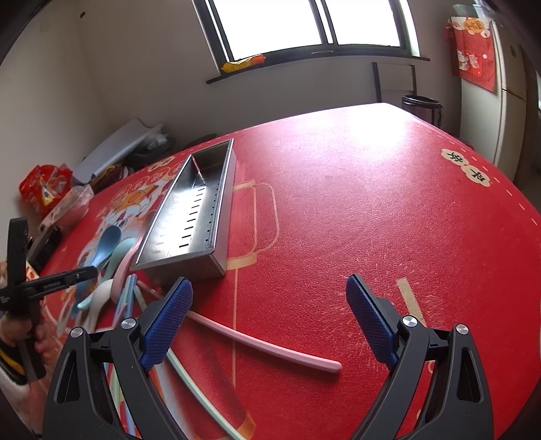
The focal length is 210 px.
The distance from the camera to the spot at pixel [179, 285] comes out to 10.1 cm.
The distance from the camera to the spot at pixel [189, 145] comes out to 117.0 cm.
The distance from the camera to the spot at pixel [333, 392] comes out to 9.4 cm.
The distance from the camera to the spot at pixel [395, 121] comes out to 36.6 cm.
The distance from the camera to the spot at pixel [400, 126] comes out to 34.1 cm.
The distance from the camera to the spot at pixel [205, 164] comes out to 39.5 cm.
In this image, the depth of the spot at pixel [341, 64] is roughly 93.5 cm.
